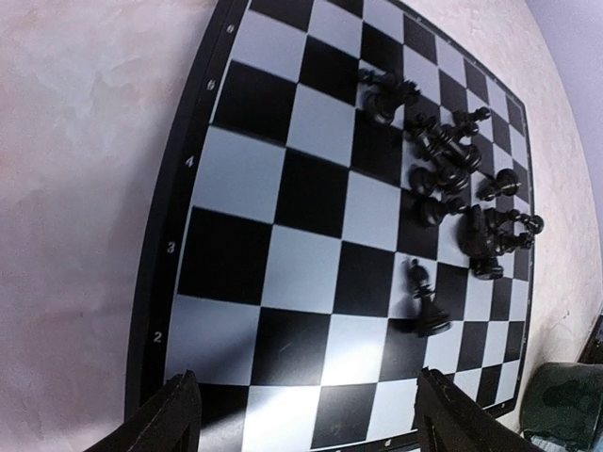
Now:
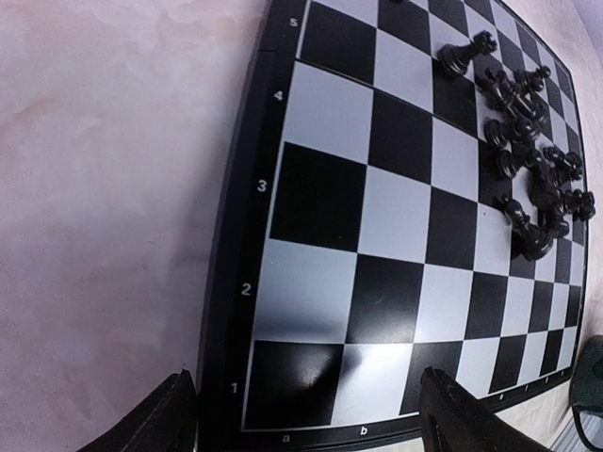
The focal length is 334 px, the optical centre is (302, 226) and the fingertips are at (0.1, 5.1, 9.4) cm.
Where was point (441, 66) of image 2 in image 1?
[365, 116]
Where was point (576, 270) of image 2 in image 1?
[517, 306]
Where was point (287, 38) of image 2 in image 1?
[203, 102]
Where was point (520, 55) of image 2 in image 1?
[464, 93]
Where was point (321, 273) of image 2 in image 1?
[226, 324]
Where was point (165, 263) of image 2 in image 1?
[98, 311]
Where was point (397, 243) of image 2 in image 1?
[302, 295]
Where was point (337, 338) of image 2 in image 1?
[242, 381]
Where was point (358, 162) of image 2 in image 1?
[264, 222]
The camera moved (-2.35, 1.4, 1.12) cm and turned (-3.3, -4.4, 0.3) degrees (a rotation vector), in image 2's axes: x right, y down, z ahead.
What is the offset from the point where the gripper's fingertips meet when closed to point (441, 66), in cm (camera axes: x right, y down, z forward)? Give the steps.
Same point in image 1: (365, 116)
Lens distortion: too large to triangulate
Estimated depth ≈ 13.8 cm
Right of the camera ≈ 6.7 cm
Down from the camera ≈ -7.7 cm
From the fingertips = (right, down, depth) − fingertips = (6.7, -7.7, 13.8) − (0.1, 5.1, 9.4) = (6.6, -12.8, 4.4) cm
Is that point where the fingertips would close? no
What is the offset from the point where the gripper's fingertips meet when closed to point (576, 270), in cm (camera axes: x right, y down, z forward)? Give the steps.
Same point in image 1: (517, 306)
Lens distortion: too large to triangulate
Estimated depth ≈ 18.8 cm
Right of the camera ≈ 20.4 cm
Down from the camera ≈ 3.3 cm
From the fingertips = (right, down, depth) − fingertips = (20.4, 3.3, 18.8) − (0.1, 5.1, 9.4) = (20.3, -1.8, 9.4) cm
Is that point where the fingertips would close? no
